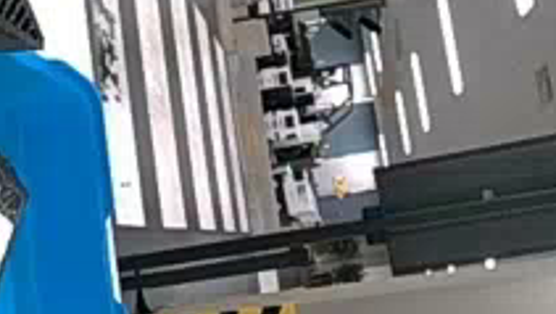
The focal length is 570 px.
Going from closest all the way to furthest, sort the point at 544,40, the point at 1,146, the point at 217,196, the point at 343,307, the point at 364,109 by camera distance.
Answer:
the point at 1,146 < the point at 343,307 < the point at 544,40 < the point at 217,196 < the point at 364,109

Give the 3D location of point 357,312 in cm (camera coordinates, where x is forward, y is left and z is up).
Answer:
(236.2, -32.5, -64.8)

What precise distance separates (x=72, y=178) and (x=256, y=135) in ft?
24.415

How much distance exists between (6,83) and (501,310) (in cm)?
228.0

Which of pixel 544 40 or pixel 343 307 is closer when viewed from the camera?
pixel 343 307

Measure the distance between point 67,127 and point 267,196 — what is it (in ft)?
23.578

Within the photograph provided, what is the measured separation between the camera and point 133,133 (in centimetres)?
311.2

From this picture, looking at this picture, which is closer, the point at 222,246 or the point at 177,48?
the point at 222,246

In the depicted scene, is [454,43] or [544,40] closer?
[544,40]

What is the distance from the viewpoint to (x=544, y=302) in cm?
229.9

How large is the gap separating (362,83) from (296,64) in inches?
43.90

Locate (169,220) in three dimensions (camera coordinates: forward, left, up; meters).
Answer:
(3.506, 0.674, -0.395)

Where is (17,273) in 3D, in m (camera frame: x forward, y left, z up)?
(0.469, 0.222, -0.099)

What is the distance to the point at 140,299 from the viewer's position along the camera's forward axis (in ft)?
9.006

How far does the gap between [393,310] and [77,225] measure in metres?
2.048

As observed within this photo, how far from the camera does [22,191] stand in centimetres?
43.7

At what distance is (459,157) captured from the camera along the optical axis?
1792 millimetres

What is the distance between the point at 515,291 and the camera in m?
2.316

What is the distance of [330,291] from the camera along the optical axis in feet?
8.518

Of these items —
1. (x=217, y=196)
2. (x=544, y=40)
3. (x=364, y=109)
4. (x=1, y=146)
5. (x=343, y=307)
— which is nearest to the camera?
(x=1, y=146)

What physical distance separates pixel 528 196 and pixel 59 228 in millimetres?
1456

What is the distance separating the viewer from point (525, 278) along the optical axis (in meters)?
2.324

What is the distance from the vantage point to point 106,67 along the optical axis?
288.0 cm
